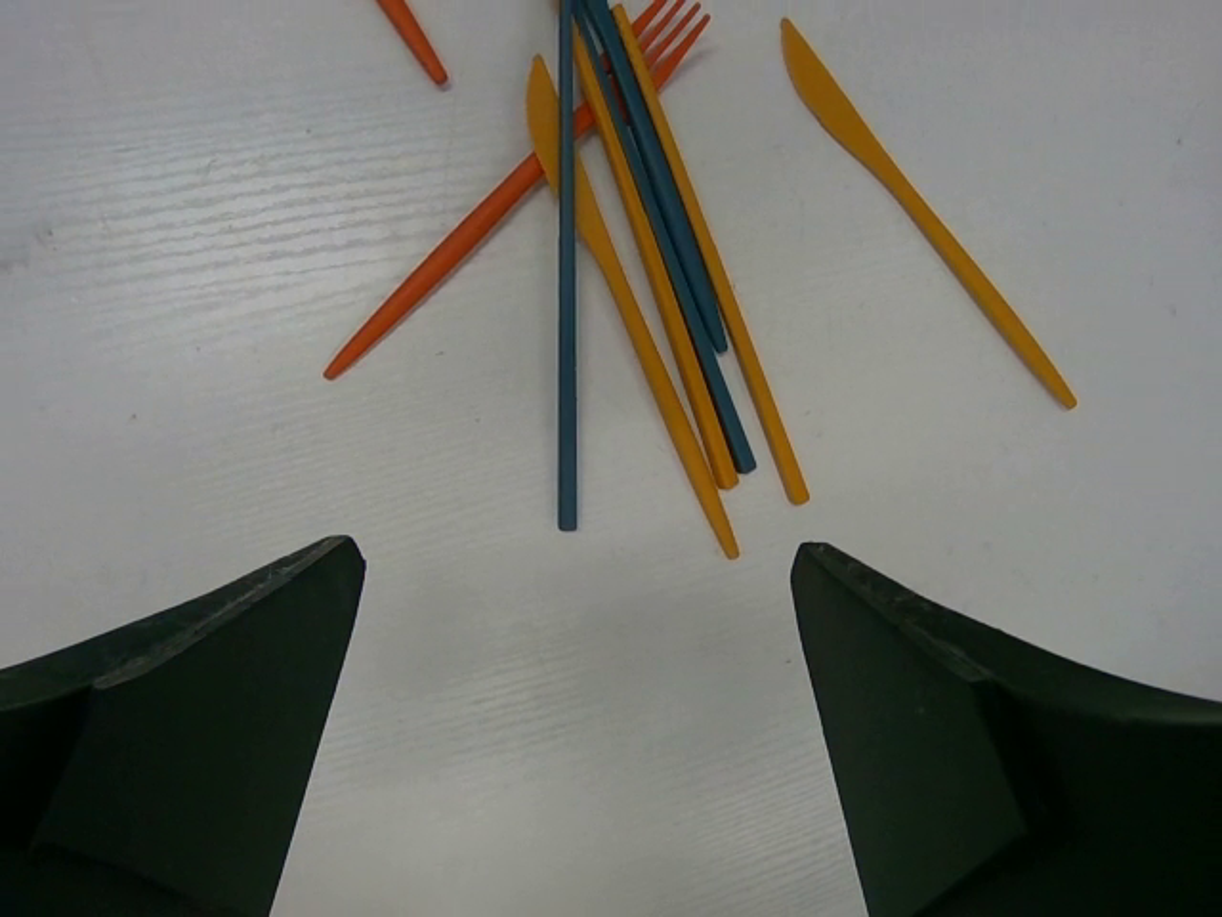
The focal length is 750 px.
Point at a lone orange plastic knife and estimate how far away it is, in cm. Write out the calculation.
Pixel: (927, 213)
Opposite edges: (781, 41), (1062, 405)
Apparent span = √((1062 − 781)² + (405 − 41)²) = 460 px
True span ≈ 18.2 cm
Distance from the camera = focal length × true span ÷ apparent span = 750 × 18.2 ÷ 460 = 29.7 cm
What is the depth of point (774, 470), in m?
0.285
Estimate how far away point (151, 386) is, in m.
0.245
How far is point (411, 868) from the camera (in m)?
0.275
